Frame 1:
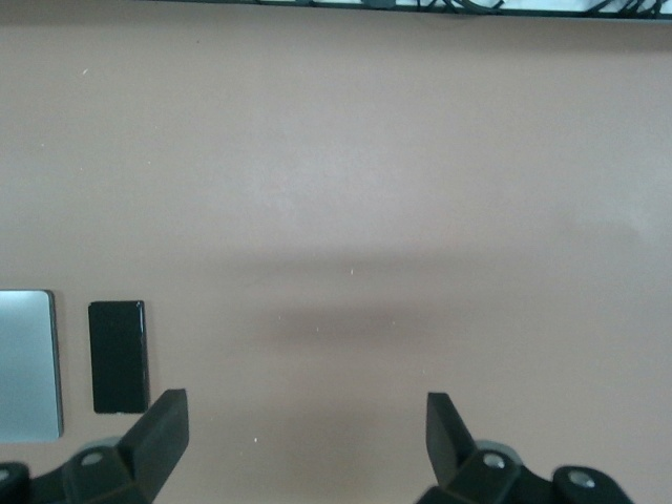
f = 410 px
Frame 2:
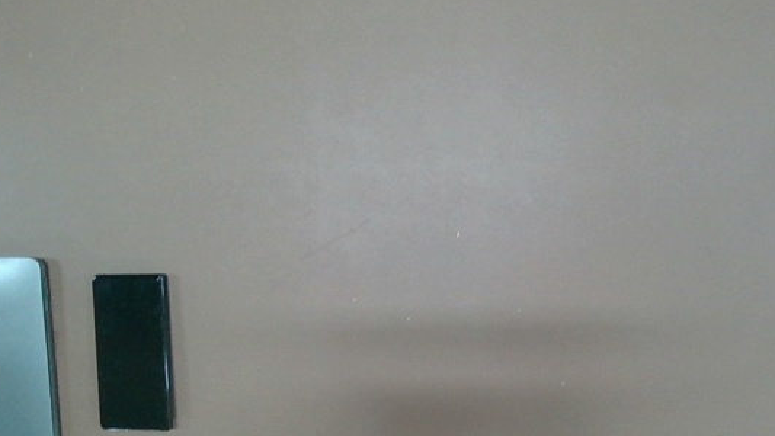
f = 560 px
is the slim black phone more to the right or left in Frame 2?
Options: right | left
left
